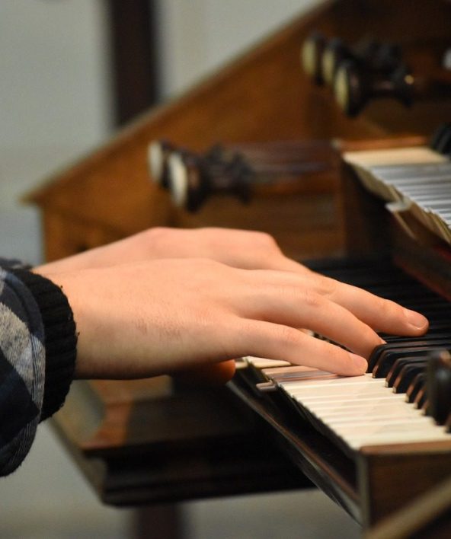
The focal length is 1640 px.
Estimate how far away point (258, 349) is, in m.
0.881
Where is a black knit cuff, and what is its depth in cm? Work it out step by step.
Location: (53, 338)
Edge pixels: (44, 277), (62, 403)
Apparent size = √((62 - 44)² + (403 - 277)²) = 127 px
Physical size ≈ 7.0 cm
Distance = focal length × physical size / apparent size = 1640 × 7.0 / 127 = 90.4 cm
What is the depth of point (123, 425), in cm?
117.0
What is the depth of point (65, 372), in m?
0.899
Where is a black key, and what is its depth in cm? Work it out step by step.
Location: (399, 368)
Edge pixels: (385, 381), (422, 358)
Apparent size = √((422 - 385)² + (381 - 358)²) = 44 px
Physical size ≈ 2.2 cm
Distance = focal length × physical size / apparent size = 1640 × 2.2 / 44 = 82.0 cm
